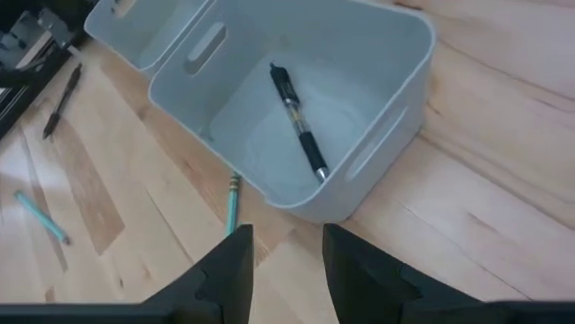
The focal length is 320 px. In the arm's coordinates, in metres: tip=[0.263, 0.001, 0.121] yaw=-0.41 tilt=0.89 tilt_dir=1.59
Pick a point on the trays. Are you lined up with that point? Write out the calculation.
Trays: pixel (376, 58)
Spot straight below the gripper: (363, 280)
Offset right in the image ≈ 0.036 m
Offset up in the image ≈ 0.154 m
Image right, in the arm's axes = (cos(yaw), sin(yaw)) = (cos(-0.41), sin(-0.41)) = (0.917, -0.399)
Image up, in the arm's axes = (-sin(yaw), cos(yaw)) = (0.399, 0.917)
Move = offset right × image right + offset up × image up = 0.036 × (0.917, -0.399) + 0.154 × (0.399, 0.917) = (0.094, 0.127) m
Target = tip + move = (0.263, 0.001) + (0.094, 0.127) = (0.357, 0.128) m
Distance to move = √(0.094² + 0.127²) = 0.158 m
Lined up (within 0.02 m)? 0.158 ≥ 0.02, so no
